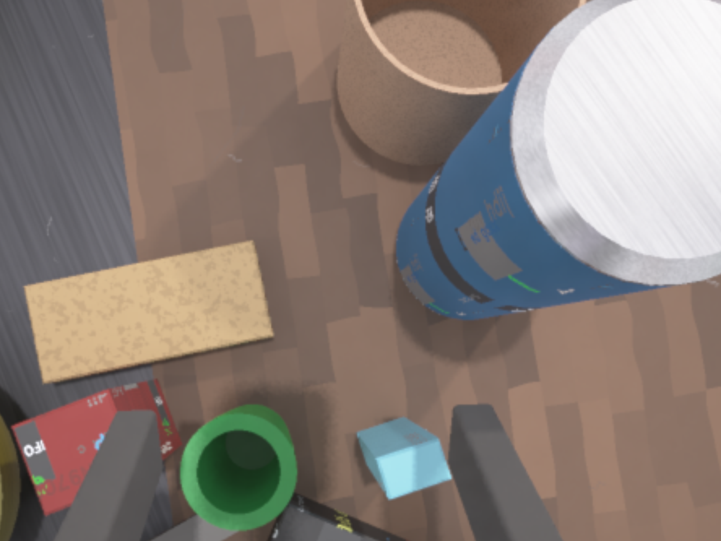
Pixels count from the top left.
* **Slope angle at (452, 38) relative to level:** 0°
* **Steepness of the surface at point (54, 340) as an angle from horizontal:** 0°
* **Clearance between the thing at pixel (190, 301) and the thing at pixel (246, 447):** 22 mm
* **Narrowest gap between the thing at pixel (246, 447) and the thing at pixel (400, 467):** 23 mm
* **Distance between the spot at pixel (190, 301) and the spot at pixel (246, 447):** 57 mm
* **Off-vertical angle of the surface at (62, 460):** 90°
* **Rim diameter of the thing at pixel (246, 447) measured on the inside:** 24 mm
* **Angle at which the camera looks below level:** 81°
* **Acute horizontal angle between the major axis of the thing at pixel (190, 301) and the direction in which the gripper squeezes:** 11°
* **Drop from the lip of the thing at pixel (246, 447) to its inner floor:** 55 mm
